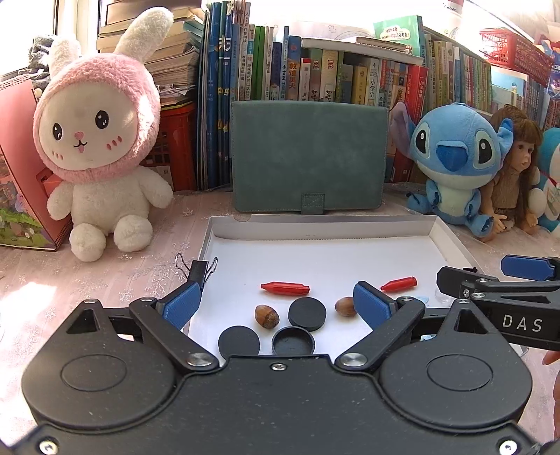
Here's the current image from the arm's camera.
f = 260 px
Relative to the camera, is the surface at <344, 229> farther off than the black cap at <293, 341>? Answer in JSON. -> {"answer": true}
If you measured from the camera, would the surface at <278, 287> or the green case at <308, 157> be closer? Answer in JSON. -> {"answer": "surface at <278, 287>"}
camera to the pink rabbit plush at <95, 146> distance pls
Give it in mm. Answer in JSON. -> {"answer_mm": 212}
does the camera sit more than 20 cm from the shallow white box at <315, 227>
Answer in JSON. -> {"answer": true}
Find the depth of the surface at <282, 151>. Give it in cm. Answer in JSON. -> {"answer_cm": 32.9}
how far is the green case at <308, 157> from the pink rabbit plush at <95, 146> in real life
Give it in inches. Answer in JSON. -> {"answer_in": 10.2}
